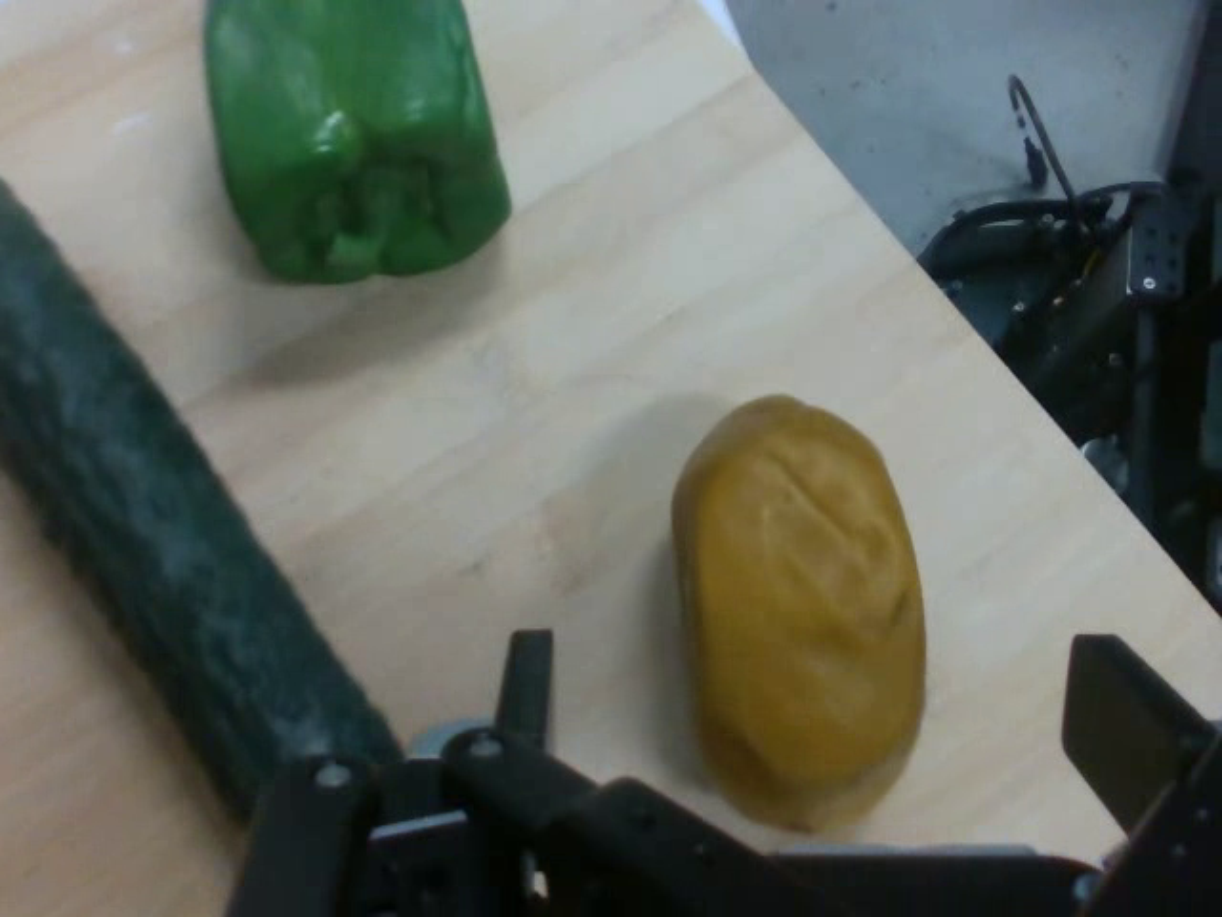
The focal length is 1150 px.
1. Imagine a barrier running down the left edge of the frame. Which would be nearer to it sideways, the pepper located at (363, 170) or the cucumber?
The cucumber.
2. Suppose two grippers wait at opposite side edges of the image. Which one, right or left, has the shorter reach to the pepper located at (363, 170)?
Left.
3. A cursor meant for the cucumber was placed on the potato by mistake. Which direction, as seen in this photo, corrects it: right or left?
Left.
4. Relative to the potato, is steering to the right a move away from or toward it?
Toward.
